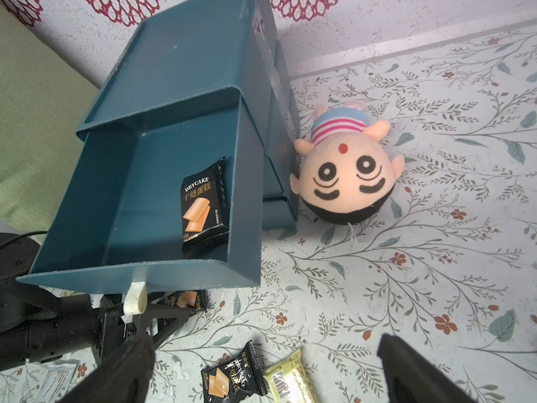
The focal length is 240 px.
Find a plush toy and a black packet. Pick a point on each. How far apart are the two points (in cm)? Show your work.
Plush toy: pixel (349, 174), depth ≈ 28.0 cm
Black packet: pixel (243, 372), depth ≈ 28.8 cm
Difference across the image ≈ 25.0 cm
Depth difference = 28.8 - 28.0 = 0.8 cm
Total distance = sqrt(difference across the image^2 + depth difference^2) = sqrt(25.0^2 + 0.8^2) = 25.0 cm
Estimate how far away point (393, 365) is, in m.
0.089
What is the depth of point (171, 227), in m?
0.242
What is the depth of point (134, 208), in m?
0.272
